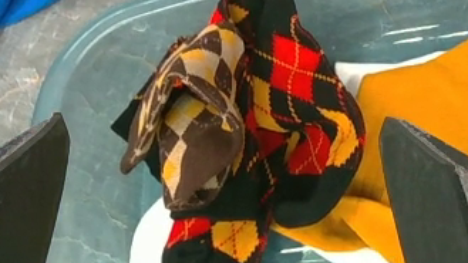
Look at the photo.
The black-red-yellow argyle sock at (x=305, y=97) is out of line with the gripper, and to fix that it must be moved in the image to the left.
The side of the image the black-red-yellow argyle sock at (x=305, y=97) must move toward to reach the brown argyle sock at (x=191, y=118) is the left.
